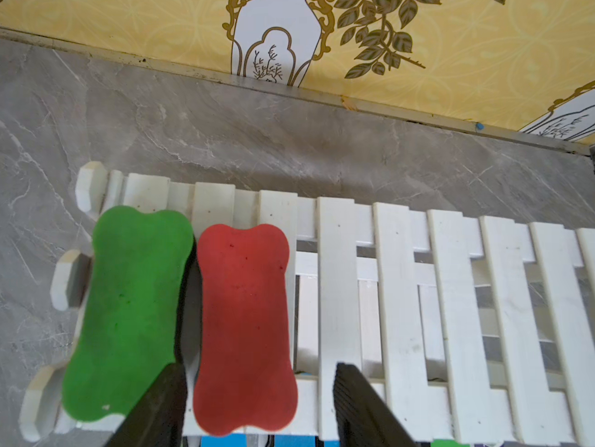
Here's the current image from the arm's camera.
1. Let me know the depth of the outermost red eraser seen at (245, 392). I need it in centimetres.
11.0 centimetres.
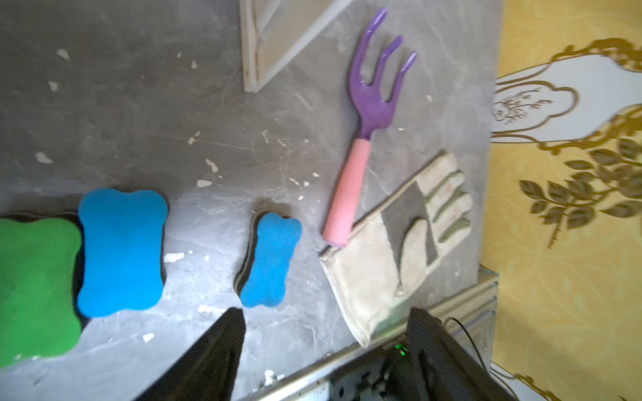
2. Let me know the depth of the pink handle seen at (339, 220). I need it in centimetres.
21.7 centimetres.
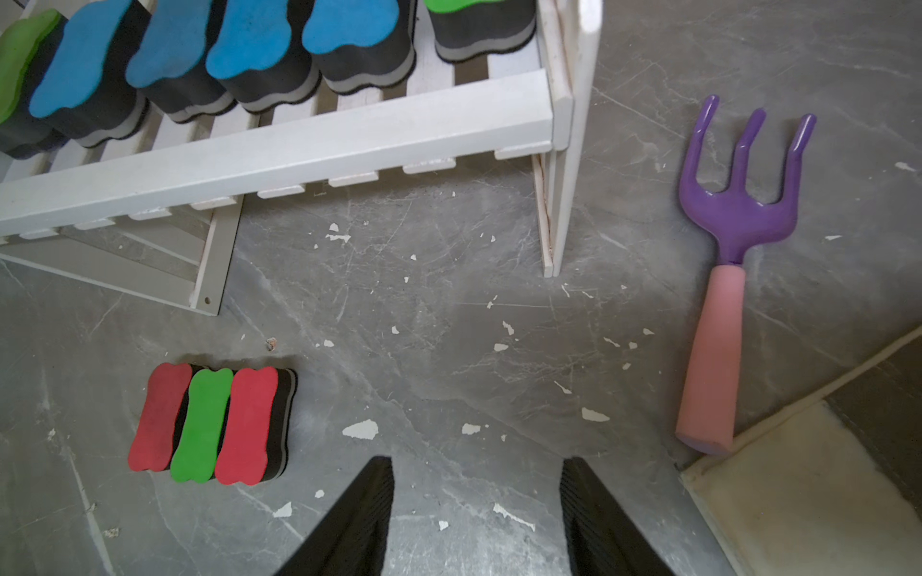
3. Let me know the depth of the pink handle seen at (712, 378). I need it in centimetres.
18.1 centimetres.
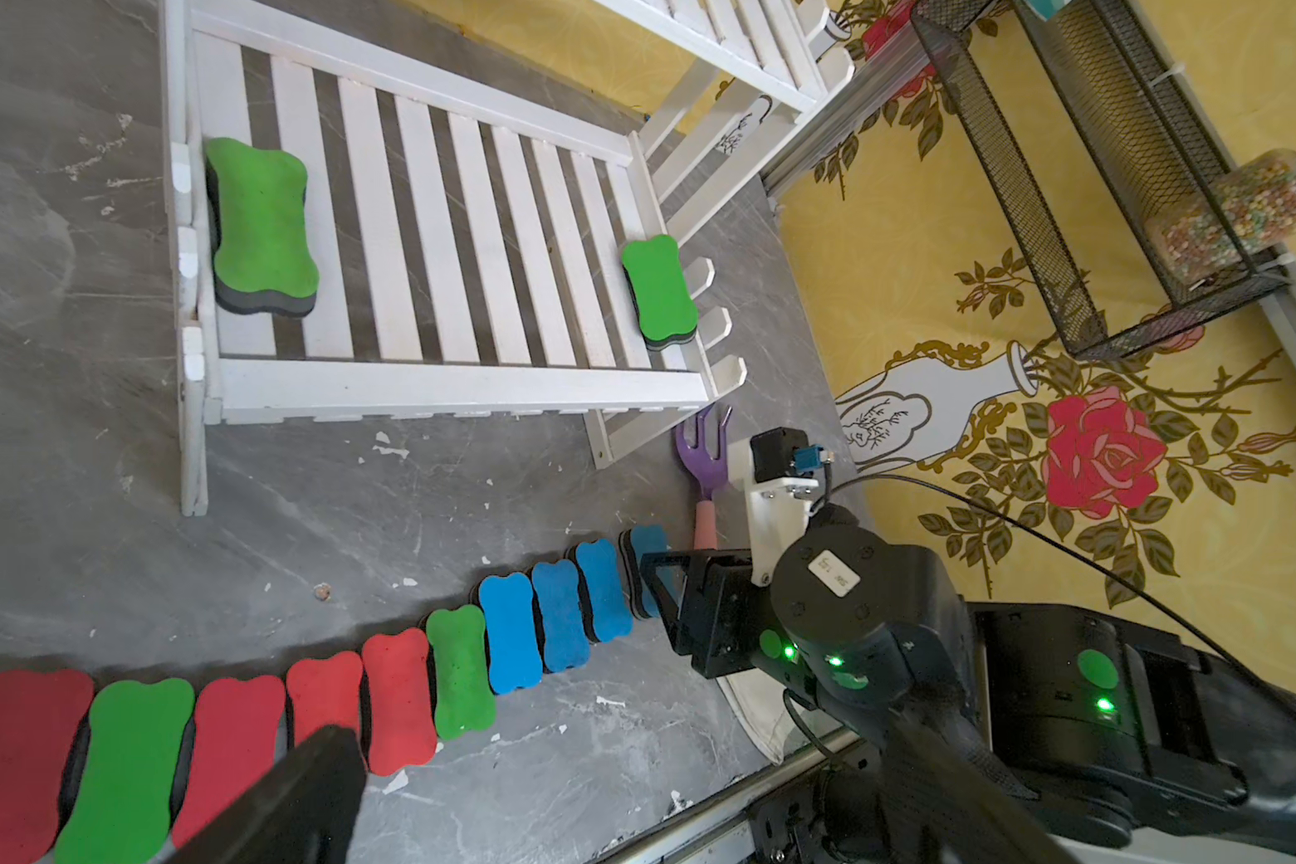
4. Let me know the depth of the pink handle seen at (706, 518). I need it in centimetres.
52.6 centimetres.
